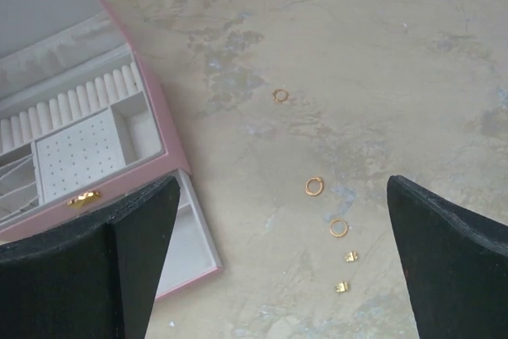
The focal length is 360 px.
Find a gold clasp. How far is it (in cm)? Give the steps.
Position in the image: (92, 195)
Opposite edges: (70, 206), (98, 191)
Apparent span = √((98 - 70)² + (206 - 191)²) = 32 px
Physical span ≈ 3.7 cm
Distance from the camera = focal length · physical span / apparent span = 360 · 3.7 / 32 = 41.6 cm
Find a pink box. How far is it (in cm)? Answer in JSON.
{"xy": [37, 64], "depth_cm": 46.0}
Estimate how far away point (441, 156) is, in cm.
45.2
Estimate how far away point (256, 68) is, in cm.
54.3
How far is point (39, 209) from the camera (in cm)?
40.7
